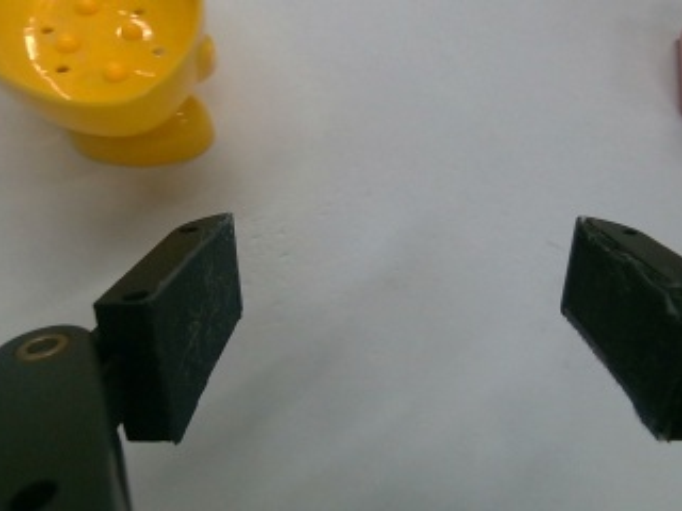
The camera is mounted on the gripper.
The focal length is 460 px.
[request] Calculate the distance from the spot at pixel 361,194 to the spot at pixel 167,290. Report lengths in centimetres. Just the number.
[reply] 11.3
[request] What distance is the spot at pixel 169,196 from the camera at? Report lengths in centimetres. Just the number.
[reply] 17.0
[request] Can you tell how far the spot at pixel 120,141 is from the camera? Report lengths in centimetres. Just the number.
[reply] 16.3
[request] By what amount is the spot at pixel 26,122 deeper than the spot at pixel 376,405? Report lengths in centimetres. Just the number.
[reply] 3.3
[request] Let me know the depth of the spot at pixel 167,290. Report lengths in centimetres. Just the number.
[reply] 7.8
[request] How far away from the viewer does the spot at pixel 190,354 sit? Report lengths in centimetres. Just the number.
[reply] 8.6
